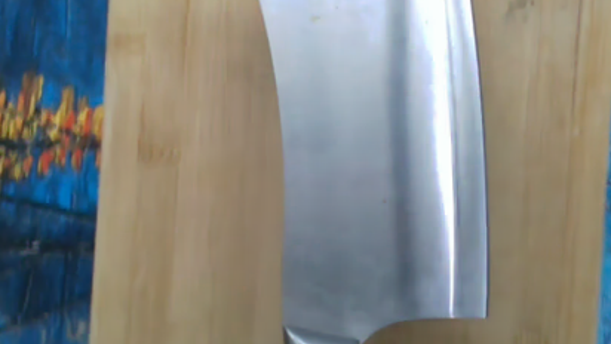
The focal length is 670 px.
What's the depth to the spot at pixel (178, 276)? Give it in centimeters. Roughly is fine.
31 cm

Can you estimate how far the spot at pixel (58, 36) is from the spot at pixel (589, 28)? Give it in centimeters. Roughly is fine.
25 cm

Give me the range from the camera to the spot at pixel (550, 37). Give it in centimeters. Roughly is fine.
30 cm

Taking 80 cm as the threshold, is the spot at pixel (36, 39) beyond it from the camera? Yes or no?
No

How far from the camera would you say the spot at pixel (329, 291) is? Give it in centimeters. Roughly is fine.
18 cm

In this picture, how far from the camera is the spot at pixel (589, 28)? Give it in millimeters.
302 mm

